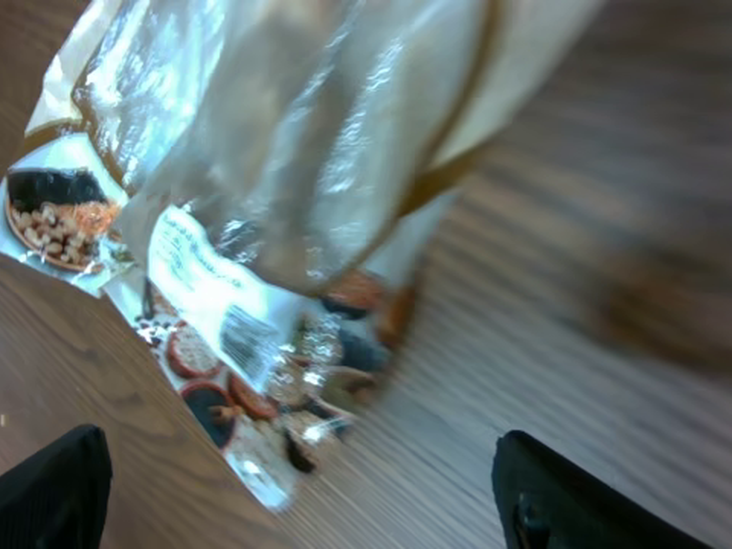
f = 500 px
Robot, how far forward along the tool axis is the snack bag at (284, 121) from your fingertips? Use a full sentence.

Along where the gripper points, the separation between its tips and the snack bag at (284, 121) is 5.0cm.

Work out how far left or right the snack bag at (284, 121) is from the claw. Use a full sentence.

Lining my fingers up with the snack bag at (284, 121) takes a sideways move of 0.7cm left.

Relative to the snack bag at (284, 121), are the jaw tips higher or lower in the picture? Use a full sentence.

The jaw tips are lower in the picture.

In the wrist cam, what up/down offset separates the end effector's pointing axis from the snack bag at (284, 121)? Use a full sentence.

The gripper's vertical error to the snack bag at (284, 121), expressed in its own frame, is 5.5cm up.

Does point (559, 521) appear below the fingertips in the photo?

Yes.

